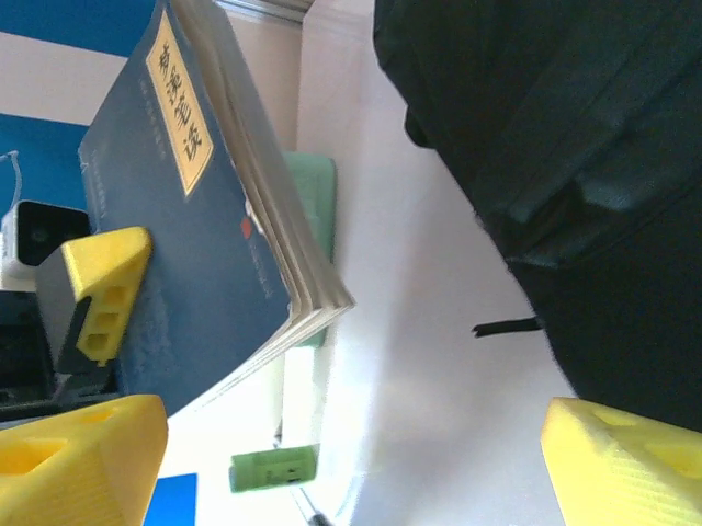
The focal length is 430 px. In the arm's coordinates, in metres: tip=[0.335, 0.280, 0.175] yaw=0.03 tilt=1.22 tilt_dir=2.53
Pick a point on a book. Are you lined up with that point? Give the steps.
Book: at (187, 241)
Spot straight below the gripper: (669, 385)
Gap right in the image ≈ -0.093 m
Gap up in the image ≈ 0.052 m
Image right, in the arm's axes = (cos(yaw), sin(yaw)) = (cos(0.03), sin(0.03)) = (1.000, 0.030)
Image up, in the arm's axes = (-sin(yaw), cos(yaw)) = (-0.030, 1.000)
Move = gap right × image right + gap up × image up = -0.093 × (1.000, 0.030) + 0.052 × (-0.030, 1.000) = (-0.095, 0.049) m
Target = tip + move = (0.335, 0.280) + (-0.095, 0.049) = (0.240, 0.329) m
Length of the move = √((-0.095)² + 0.049²) = 0.107 m
Lined up (within 0.02 m)? 0.107 ≥ 0.02, so no
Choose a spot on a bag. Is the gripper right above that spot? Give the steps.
Bag: at (572, 143)
Spot straight below the gripper: (669, 385)
Gap right in the image ≈ -0.020 m
Gap up in the image ≈ 0.090 m
Image right, in the arm's axes = (cos(yaw), sin(yaw)) = (cos(0.03), sin(0.03)) = (1.000, 0.030)
Image up, in the arm's axes = (-sin(yaw), cos(yaw)) = (-0.030, 1.000)
Move = gap right × image right + gap up × image up = -0.020 × (1.000, 0.030) + 0.090 × (-0.030, 1.000) = (-0.023, 0.089) m
Target = tip + move = (0.335, 0.280) + (-0.023, 0.089) = (0.312, 0.369) m
Length of the move = √((-0.023)² + 0.089²) = 0.092 m
Lined up (within 0.02 m)? 0.092 ≥ 0.02, so no
